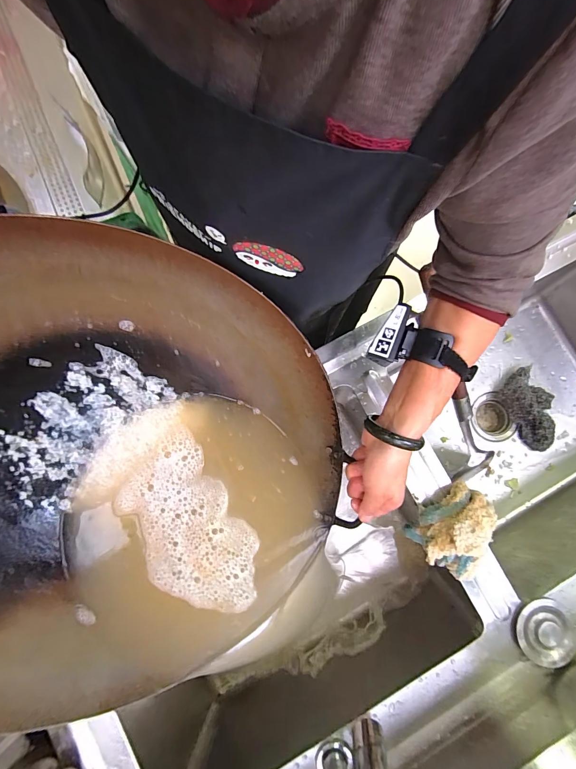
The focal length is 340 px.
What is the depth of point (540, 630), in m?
0.458
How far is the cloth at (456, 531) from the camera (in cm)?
45.3
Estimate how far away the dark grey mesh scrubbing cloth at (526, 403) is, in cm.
75.9
